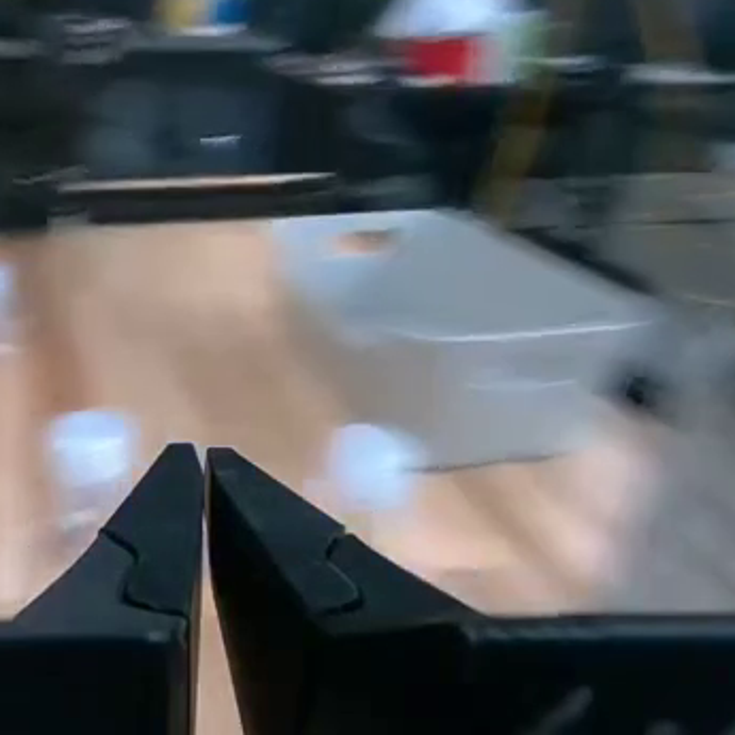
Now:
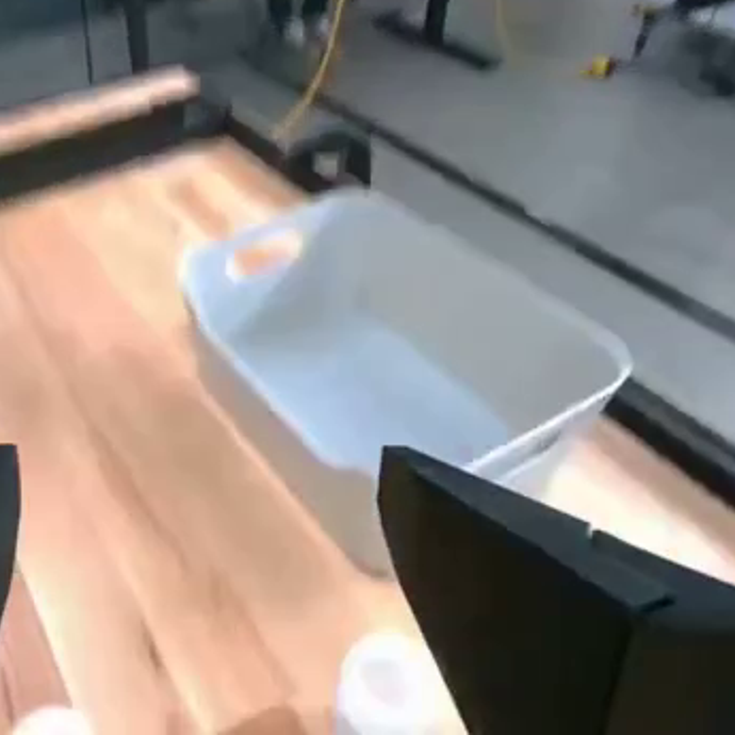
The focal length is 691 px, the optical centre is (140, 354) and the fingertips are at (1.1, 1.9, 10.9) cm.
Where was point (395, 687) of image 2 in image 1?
[367, 442]
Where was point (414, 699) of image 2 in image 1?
[381, 452]
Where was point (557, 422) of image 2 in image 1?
[543, 333]
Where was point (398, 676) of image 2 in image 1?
[376, 441]
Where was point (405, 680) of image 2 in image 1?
[379, 444]
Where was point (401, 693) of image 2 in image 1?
[376, 447]
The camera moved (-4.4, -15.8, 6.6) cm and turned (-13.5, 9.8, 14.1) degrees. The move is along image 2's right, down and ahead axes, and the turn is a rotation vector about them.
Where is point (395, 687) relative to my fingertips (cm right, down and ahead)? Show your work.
Same point in image 1: (367, 442)
Lens distortion: small
Corrected for the turn = (367, 442) rotated by (13.5, -9.8, -14.1) degrees = (238, 238)
Parallax in y = 238 - 687 = -449 px
Pixels from centre = 238 - 354 = -116 px
Depth = (focal length * move down - pixels from centre * move ahead) / parallax = (691 * (-15.8) - (-116) * 6.6) / (-449) = (-10917.8 - (-765.6)) / (-449) = -10152.2 / (-449) = 22.6 cm
Right of the camera = (x - centre x) * depth / focal length = (395 - 140) * 22.6 / 691 = 8.3 cm
Down from the camera = (y - centre y) * depth / focal length = (687 - 354) * 22.6 / 691 = 10.9 cm
From the fingertips = (right, down, depth) - fingertips = (8.3, 10.9, 22.6) - (1.1, 1.9, 10.9) = (7.2, 9.0, 11.7) cm
Would closing now pinch that exact spot? no
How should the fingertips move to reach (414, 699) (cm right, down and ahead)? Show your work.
Same point in image 1: (381, 452)
Lens distortion: small
Corrected for the turn = (381, 452) rotated by (13.5, -9.8, -14.1) degrees = (252, 244)
Parallax in y = 244 - 699 = -455 px
Pixels from centre = 244 - 354 = -110 px
Depth = (focal length * move down - pixels from centre * move ahead) / parallax = (691 * (-15.8) - (-110) * 6.6) / (-455) = (-10917.8 - (-726)) / (-455) = -10191.8 / (-455) = 22.4 cm
Right of the camera ~ 9.0 cm
Down from the camera ~ 11.3 cm
From the fingertips = (right, down, depth) - fingertips = (9.0, 11.3, 22.4) - (1.1, 1.9, 10.9) = (7.9, 9.4, 11.5) cm
Would closing now pinch that exact spot? no
